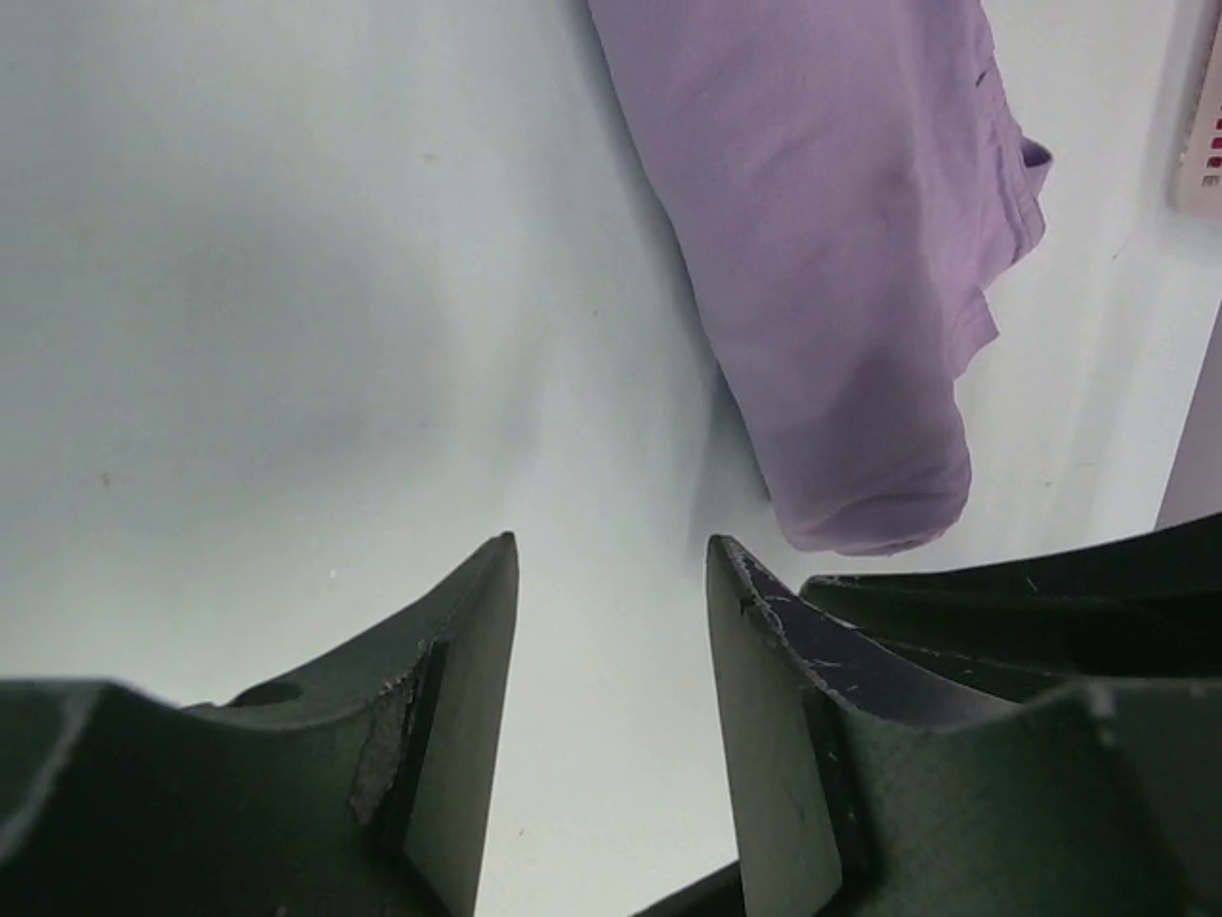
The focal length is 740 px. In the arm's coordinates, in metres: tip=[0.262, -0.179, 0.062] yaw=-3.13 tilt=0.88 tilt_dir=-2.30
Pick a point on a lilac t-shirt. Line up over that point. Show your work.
Lilac t-shirt: at (842, 167)
Where the gripper would land: (470, 489)
Gap right in the picture ≈ 0.097 m
Gap up in the picture ≈ 0.081 m
Picture right, in the arm's axes = (cos(yaw), sin(yaw)) = (cos(-3.13), sin(-3.13)) = (-1.000, -0.012)
Picture up, in the arm's axes = (-sin(yaw), cos(yaw)) = (0.012, -1.000)
Move = gap right × picture right + gap up × picture up = 0.097 × (-1.000, -0.012) + 0.081 × (0.012, -1.000) = (-0.096, -0.082) m
New position = tip + move = (0.262, -0.179) + (-0.096, -0.082) = (0.166, -0.261) m
Length of the move = √((-0.096)² + (-0.082)²) = 0.126 m
Lined up before moving (within 0.02 m)? 0.126 ≥ 0.02, so no
